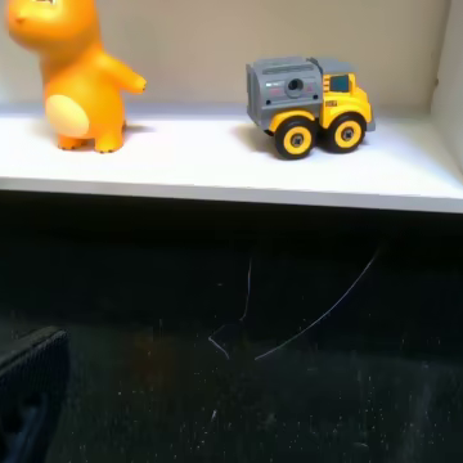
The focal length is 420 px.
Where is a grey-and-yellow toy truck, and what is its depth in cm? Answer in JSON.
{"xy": [305, 94], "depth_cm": 31.3}
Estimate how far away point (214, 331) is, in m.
0.307
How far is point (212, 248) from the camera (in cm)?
39.5
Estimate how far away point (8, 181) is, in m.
0.335
